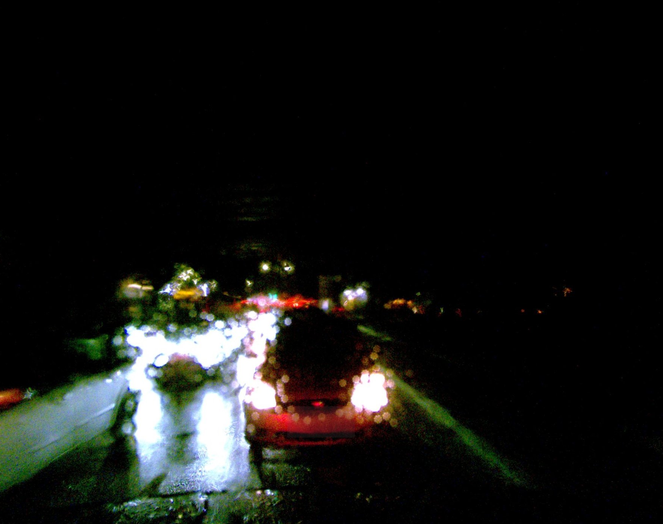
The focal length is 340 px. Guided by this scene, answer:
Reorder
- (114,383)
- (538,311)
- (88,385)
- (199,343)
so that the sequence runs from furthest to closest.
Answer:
(538,311) → (199,343) → (114,383) → (88,385)

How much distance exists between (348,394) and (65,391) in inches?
111

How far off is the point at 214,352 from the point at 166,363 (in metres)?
1.12

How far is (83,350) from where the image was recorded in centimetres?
375

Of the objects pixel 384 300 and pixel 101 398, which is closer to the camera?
pixel 101 398

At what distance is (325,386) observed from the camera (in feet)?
11.9

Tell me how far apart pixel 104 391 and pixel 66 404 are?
22.5 inches

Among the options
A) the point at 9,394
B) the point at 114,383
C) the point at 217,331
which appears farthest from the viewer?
the point at 217,331

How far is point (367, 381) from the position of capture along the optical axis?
12.7 ft

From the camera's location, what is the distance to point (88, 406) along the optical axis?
332 centimetres

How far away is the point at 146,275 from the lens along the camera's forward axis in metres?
24.5

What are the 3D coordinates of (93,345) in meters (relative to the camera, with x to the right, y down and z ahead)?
(-2.90, 0.99, 3.97)

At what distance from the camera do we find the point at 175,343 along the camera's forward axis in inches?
305

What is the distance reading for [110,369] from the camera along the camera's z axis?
3.98 meters

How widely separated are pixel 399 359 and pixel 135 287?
20133 mm

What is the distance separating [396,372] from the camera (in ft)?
25.4

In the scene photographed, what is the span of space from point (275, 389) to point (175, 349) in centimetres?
528

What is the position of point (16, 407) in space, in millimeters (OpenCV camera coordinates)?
(-2424, 1101, 2405)

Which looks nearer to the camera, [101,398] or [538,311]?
[101,398]

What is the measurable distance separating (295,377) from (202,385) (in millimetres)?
4754

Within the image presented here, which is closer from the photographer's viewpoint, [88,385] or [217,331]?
[88,385]

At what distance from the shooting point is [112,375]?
3.94m

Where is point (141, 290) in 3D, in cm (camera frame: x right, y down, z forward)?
(-1317, 193, 2329)
